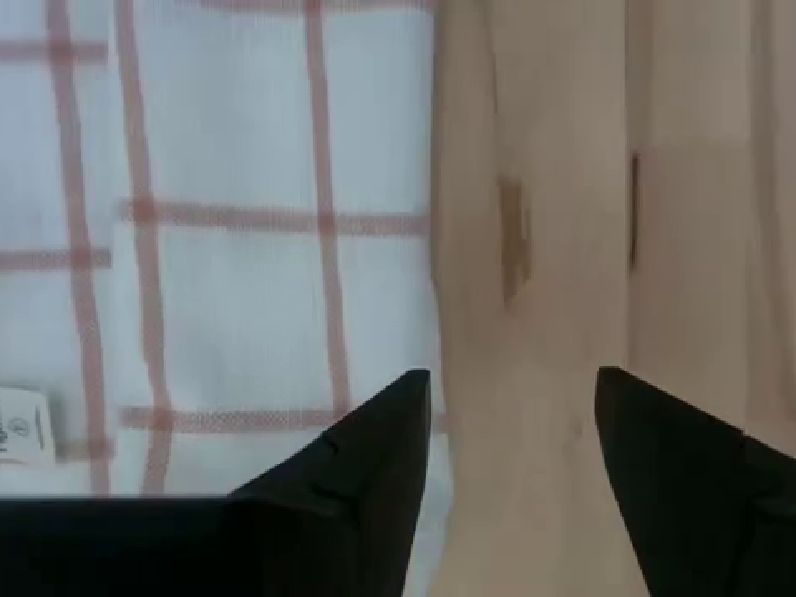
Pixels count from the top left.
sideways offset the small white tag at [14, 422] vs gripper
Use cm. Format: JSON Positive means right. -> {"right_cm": -16.7}
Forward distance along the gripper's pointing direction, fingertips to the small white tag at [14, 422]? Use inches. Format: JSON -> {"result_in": 2.4}
